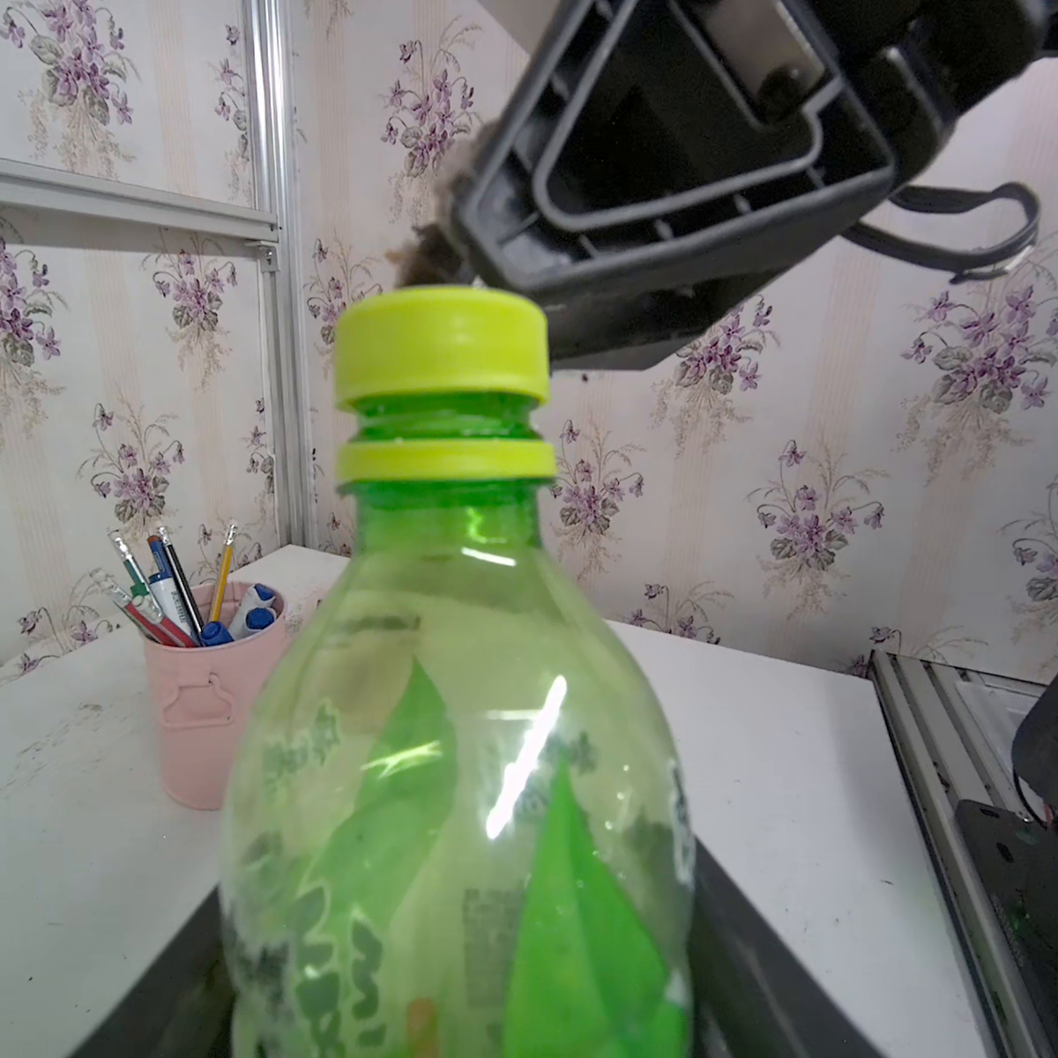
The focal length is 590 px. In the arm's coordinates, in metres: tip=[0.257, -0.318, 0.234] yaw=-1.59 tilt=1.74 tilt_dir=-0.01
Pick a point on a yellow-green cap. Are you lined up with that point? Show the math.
Yellow-green cap: pixel (443, 343)
Spot straight below the gripper: (477, 857)
Error right in the image: about -0.007 m
Error up in the image: about -0.001 m
Image right, in the arm's axes = (cos(yaw), sin(yaw)) = (cos(-1.59), sin(-1.59)) = (-0.019, -1.000)
Image up, in the arm's axes = (-sin(yaw), cos(yaw)) = (1.000, -0.019)
Move = error right * image right + error up * image up = -0.007 * (-0.019, -1.000) + (-0.001) * (1.000, -0.019) = (-0.001, 0.007) m
Goal = tip + move = (0.257, -0.318) + (-0.001, 0.007) = (0.256, -0.311) m
Length of the move = sqrt((-0.001)^2 + 0.007^2) = 0.007 m
Lined up (within 0.02 m)? 0.007 < 0.02, so yes
